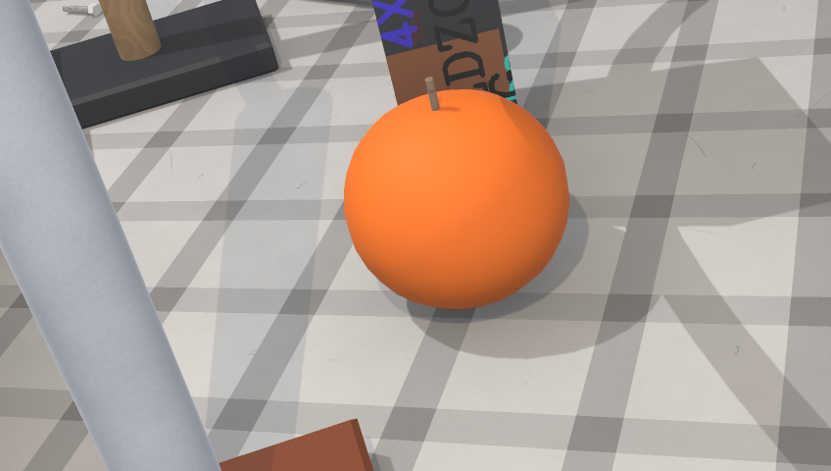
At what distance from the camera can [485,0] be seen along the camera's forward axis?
1.322 ft

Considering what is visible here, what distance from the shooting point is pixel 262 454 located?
0.34 meters

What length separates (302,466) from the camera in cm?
33.6

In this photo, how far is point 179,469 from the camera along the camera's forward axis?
10.92 inches

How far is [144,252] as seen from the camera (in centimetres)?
47.2

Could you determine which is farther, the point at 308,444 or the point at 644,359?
the point at 644,359

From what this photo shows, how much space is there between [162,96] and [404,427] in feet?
0.87

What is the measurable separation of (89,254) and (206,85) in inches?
13.28

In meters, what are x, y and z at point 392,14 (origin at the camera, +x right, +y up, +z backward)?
(-0.007, 0.070, -0.401)

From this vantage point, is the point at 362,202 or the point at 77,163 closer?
the point at 77,163

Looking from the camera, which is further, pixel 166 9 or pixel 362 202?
pixel 166 9

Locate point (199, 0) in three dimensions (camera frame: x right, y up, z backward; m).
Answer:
(-0.116, 0.126, -0.673)

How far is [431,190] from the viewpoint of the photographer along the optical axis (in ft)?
1.19

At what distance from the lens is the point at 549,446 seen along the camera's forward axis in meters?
0.34

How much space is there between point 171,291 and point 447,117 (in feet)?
0.43

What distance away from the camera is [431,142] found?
367 millimetres

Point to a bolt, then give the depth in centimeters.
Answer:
(89, 9), 68.3 centimeters

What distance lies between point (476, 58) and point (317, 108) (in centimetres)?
14.2
